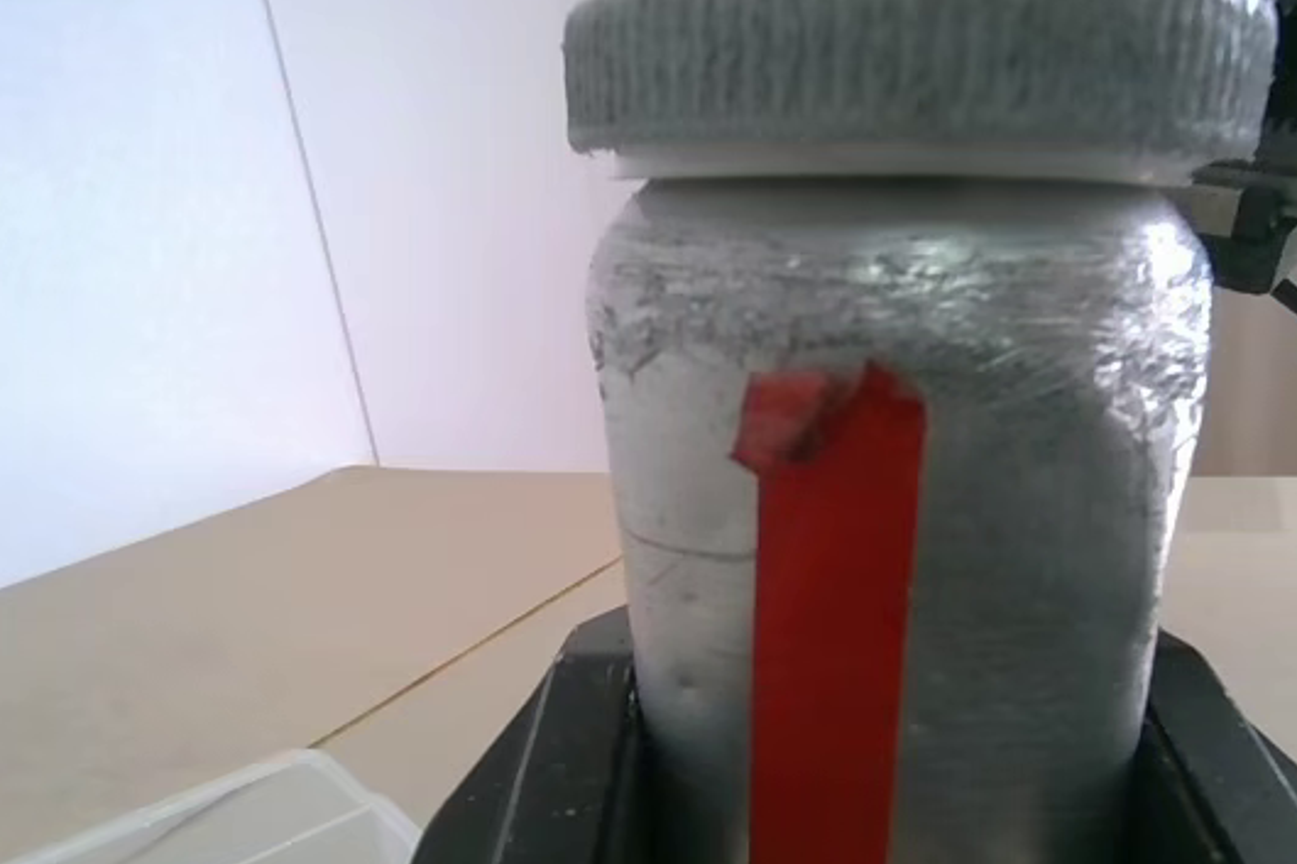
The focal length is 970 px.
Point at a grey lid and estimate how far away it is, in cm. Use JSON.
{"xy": [1112, 67], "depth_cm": 5.3}
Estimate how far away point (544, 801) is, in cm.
6.5
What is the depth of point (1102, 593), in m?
0.06
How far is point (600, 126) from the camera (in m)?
0.06
